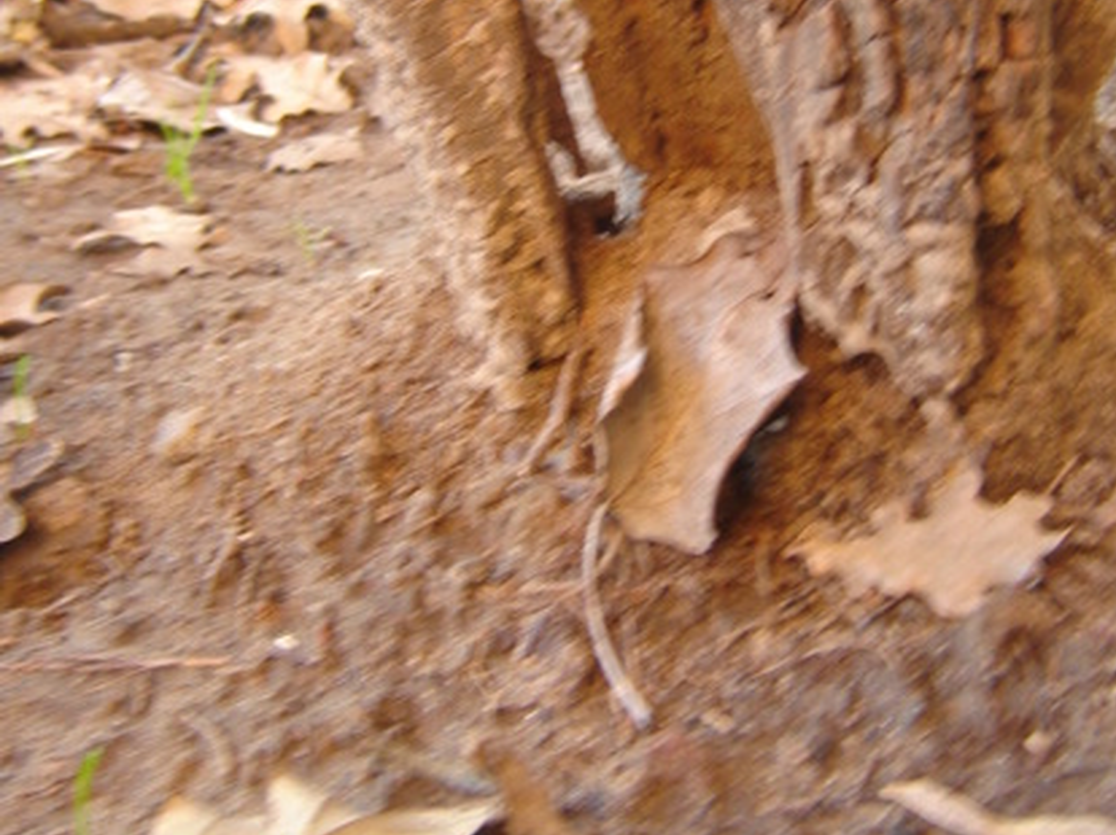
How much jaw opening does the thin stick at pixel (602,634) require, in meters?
Close to 0.005 m.
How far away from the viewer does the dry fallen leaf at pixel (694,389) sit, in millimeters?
I'd say 736 mm.
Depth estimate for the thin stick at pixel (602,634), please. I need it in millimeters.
Maybe 709 mm.
